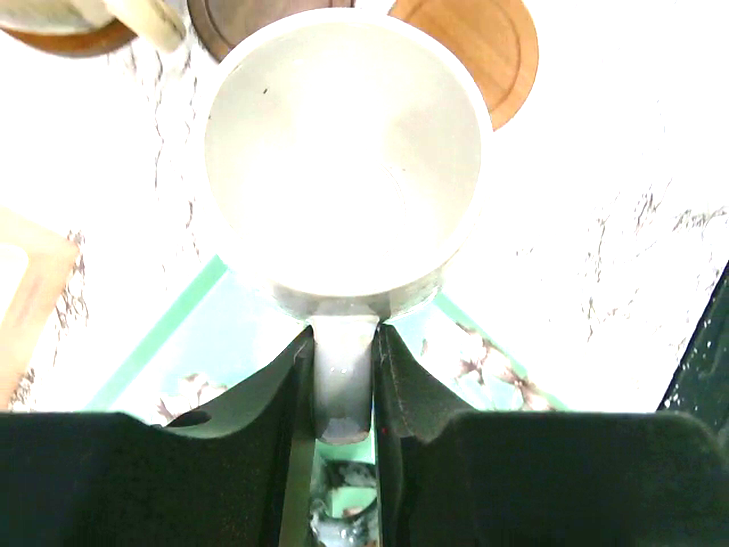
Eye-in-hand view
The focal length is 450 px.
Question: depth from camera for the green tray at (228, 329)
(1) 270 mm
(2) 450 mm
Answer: 1

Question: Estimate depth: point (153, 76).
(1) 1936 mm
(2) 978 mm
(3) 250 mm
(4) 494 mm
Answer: 3

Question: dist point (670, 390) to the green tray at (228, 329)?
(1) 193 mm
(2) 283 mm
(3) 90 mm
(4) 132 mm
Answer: 2

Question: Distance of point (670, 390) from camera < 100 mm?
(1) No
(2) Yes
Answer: 1

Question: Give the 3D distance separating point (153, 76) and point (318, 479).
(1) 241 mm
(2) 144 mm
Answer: 1

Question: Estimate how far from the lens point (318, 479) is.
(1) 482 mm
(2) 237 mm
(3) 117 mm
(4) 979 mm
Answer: 2

